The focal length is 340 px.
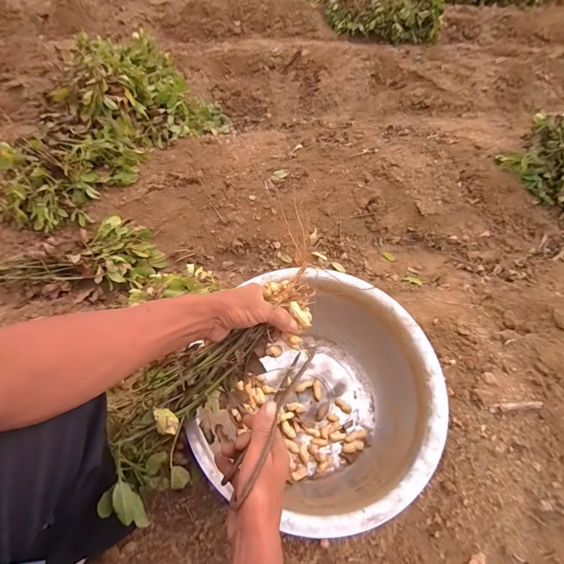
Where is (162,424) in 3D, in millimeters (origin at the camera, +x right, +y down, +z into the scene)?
(-142, 168, 406)

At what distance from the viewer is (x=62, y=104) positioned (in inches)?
41.89

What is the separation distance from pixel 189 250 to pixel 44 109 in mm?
623

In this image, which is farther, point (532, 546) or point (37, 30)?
point (37, 30)

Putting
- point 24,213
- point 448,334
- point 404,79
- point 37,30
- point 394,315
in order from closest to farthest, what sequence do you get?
point 394,315, point 448,334, point 24,213, point 404,79, point 37,30

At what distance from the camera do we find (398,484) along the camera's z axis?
20.89 inches

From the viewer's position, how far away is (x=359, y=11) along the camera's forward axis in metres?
2.086

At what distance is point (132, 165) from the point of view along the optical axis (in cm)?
110.8

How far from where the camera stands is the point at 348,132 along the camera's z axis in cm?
144.0

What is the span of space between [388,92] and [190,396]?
1.761 m

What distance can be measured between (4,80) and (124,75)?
0.850 m

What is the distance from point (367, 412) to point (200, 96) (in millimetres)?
1493

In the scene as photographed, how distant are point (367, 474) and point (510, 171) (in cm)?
116.9

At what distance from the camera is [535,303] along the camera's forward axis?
977 mm

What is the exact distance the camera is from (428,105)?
1.681 meters

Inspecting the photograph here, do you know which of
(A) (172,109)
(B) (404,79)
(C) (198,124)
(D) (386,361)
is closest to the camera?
(D) (386,361)

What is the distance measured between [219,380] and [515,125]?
1.950 meters

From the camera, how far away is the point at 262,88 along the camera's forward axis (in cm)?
161.2

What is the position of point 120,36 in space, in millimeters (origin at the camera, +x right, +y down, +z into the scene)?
(-959, -1461, 2046)

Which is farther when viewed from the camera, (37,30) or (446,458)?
(37,30)

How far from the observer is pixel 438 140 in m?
1.370

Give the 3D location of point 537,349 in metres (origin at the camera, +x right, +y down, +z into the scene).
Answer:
(0.623, 0.165, 0.839)

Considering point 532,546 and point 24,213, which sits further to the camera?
point 24,213
